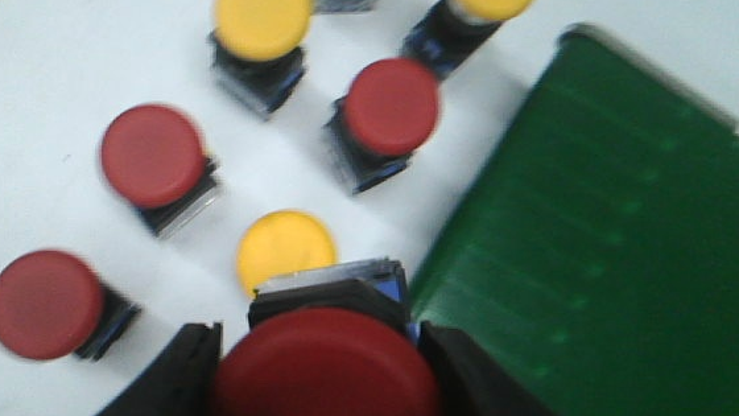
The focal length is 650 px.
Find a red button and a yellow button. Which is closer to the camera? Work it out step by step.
Red button: pixel (46, 296), depth: about 22.8 cm
Yellow button: pixel (263, 1), depth: about 25.4 cm
Compare the depths: 22.8 < 25.4
Answer: red button
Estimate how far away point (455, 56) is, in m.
0.305
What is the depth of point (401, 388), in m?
0.099
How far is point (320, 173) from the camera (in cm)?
32.2
